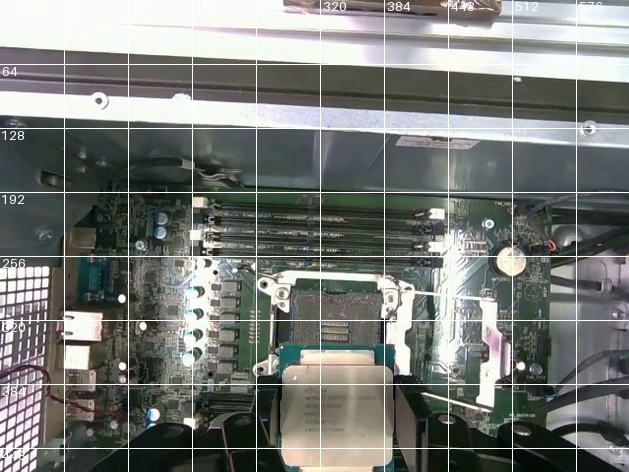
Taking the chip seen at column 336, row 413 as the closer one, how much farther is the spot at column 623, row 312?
12.8 centimeters
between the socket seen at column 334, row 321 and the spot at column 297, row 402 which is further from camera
The socket seen at column 334, row 321
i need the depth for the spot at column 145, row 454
9.1 centimeters
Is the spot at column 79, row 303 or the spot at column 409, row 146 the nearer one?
The spot at column 409, row 146
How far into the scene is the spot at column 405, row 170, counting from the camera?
20.2 centimeters
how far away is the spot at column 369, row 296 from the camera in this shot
25.4 centimeters
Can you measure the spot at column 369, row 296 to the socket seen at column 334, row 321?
2.8 centimeters
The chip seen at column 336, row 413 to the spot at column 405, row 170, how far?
12.3 centimeters
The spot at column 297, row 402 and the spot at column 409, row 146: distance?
10.9 centimeters
